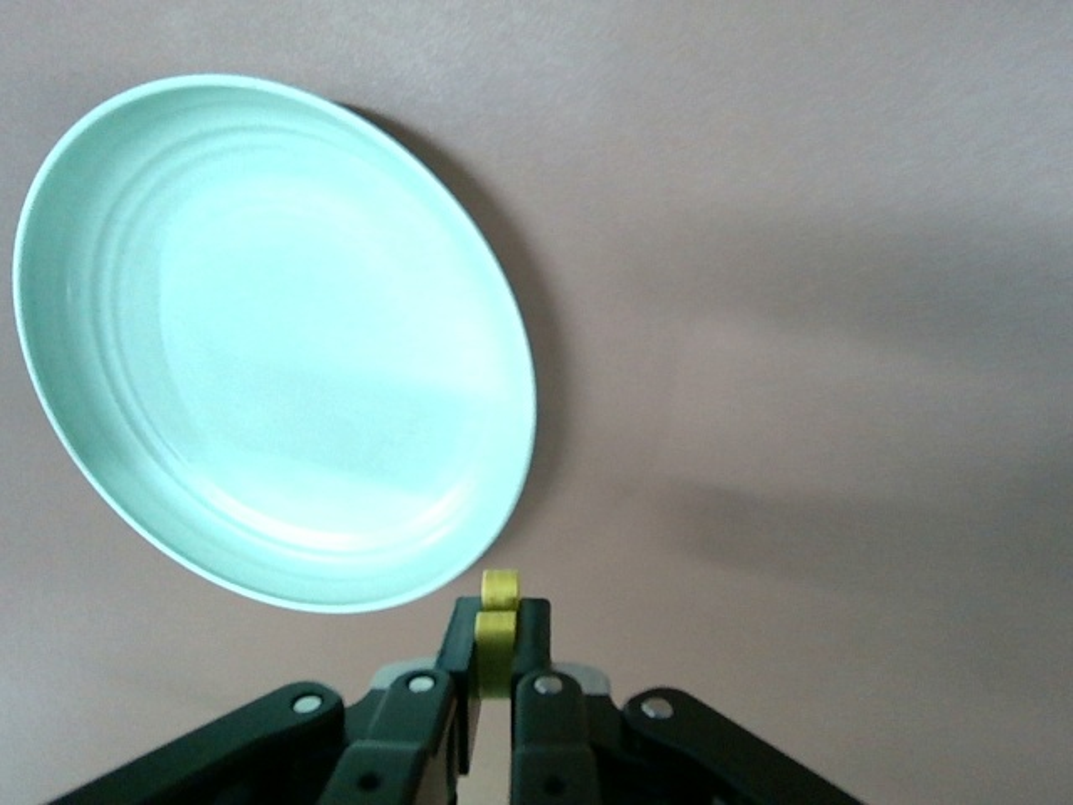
Give me the width of the plate, please.
(a) 4.5 inches (b) 22.2 inches (c) 13.1 inches (d) 7.7 inches
=> d
What's the z-distance of the plate from the camera?
(a) 4.9 inches (b) 9.8 inches
=> b
